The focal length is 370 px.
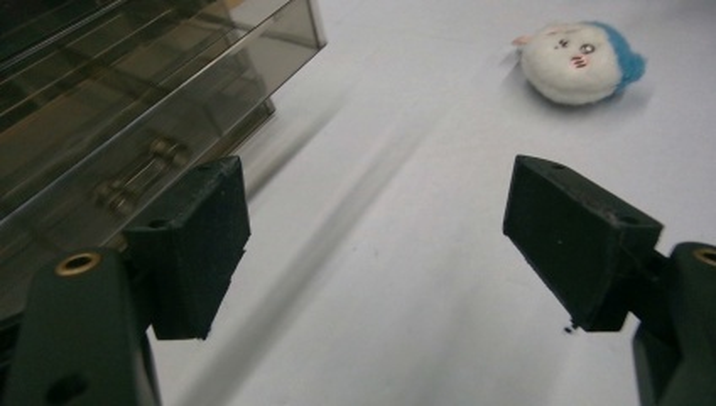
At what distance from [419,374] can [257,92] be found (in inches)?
5.56

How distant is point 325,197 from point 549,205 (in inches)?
5.61

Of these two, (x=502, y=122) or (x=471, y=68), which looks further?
(x=471, y=68)

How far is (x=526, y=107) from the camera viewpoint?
23.2 cm

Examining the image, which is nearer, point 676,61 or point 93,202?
point 93,202

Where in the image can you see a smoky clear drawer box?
(127,109)

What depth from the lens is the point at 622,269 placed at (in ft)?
0.24

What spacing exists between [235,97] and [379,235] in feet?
0.32

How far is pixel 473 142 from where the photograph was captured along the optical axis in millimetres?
222

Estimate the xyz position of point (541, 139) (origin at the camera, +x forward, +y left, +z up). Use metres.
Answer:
(0.213, -0.107, 0.037)

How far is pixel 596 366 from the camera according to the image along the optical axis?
0.14 metres

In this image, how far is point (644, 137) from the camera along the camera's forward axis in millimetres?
200

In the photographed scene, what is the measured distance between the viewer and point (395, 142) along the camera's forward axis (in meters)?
0.23

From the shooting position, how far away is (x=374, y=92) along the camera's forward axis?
0.889ft

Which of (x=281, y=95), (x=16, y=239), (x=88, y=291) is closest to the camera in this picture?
(x=88, y=291)

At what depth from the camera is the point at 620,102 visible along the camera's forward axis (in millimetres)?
220

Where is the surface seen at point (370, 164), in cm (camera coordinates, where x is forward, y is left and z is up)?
(22.6, -0.8, 2.4)

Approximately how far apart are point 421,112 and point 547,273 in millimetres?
174
